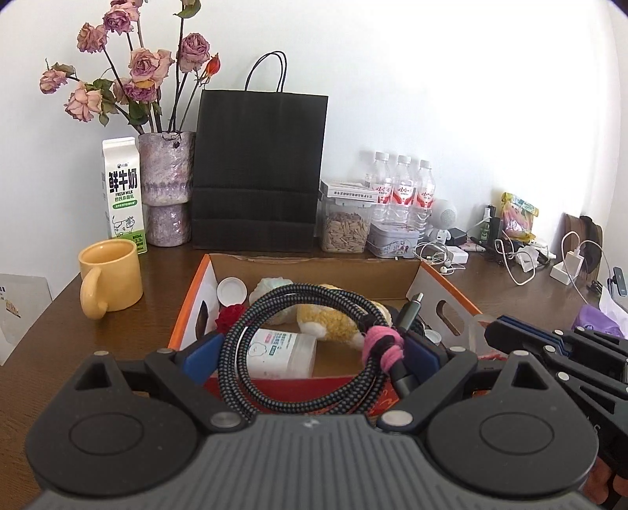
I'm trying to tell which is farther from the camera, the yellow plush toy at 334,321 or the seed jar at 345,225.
the seed jar

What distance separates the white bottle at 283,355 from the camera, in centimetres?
25.7 centimetres

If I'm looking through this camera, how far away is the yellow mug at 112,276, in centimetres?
32.4 centimetres

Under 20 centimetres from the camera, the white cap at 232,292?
no

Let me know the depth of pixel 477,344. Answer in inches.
11.6 inches

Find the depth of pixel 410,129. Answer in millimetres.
663 millimetres

